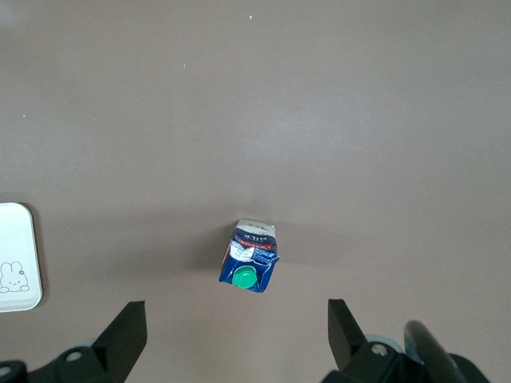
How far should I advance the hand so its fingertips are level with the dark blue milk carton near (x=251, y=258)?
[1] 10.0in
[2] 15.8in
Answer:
[1]
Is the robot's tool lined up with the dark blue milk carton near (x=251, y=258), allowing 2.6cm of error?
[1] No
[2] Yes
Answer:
[1]
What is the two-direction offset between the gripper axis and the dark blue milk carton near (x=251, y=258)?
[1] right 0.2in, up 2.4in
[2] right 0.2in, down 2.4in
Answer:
[2]
